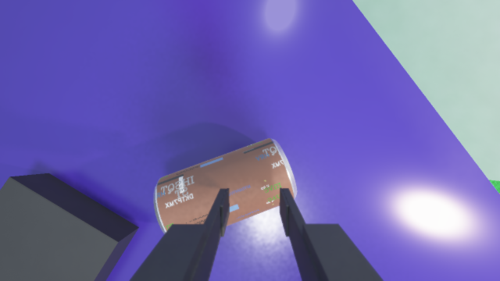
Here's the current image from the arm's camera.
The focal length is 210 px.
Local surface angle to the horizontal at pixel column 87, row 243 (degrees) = 0
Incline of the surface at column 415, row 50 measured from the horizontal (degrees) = 90
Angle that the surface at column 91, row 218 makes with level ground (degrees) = 90
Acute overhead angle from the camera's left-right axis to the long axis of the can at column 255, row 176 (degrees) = 20
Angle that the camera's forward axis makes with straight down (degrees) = 5
